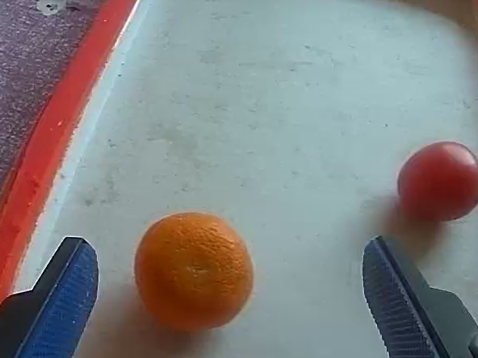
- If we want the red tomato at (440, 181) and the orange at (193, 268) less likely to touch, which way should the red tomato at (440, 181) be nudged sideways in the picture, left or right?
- Right.
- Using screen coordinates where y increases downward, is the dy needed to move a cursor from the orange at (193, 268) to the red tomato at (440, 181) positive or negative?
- Negative.
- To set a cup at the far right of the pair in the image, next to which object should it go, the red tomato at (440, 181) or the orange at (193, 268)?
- The red tomato.
